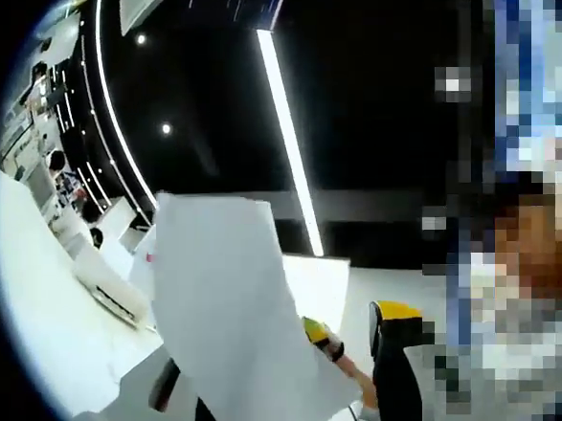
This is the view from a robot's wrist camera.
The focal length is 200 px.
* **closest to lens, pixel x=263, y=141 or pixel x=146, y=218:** pixel x=263, y=141
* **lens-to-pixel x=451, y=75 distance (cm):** 103
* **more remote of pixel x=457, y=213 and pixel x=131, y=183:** pixel x=131, y=183
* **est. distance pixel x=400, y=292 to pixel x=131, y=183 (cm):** 569
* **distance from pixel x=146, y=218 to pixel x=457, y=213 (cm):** 626
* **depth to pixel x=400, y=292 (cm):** 207
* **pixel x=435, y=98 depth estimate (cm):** 126
